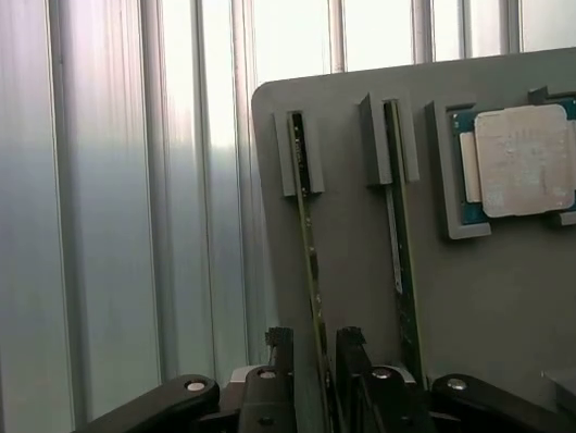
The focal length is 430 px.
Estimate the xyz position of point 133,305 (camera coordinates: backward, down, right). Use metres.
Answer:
(-0.194, 0.040, -0.070)

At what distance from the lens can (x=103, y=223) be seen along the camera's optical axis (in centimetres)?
19.3

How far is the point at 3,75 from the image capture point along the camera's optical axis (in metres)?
0.191

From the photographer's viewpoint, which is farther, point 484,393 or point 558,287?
point 558,287

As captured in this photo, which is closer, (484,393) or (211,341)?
(484,393)

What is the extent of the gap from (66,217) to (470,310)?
18.3 cm

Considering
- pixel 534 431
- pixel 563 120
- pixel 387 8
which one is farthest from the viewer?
pixel 387 8

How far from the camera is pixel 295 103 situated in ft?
0.598

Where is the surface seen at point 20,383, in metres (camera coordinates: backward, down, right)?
(-0.194, 0.075, -0.121)

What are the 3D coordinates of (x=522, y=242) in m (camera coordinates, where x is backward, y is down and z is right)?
(-0.184, 0.011, 0.102)

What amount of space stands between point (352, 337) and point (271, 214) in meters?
0.067

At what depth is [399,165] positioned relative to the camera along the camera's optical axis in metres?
0.159

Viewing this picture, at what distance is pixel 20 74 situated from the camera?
0.191 meters

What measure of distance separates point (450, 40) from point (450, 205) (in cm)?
7.7

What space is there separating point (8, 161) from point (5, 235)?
33 mm

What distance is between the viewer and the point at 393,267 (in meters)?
0.178

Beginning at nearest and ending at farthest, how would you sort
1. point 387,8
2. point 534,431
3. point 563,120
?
point 534,431, point 563,120, point 387,8

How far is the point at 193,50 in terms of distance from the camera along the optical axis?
0.191 meters

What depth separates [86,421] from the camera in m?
0.195

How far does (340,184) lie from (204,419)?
0.113m

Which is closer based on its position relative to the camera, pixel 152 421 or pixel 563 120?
pixel 152 421

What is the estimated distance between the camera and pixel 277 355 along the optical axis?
0.123 metres

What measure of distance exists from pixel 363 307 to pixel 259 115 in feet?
0.307
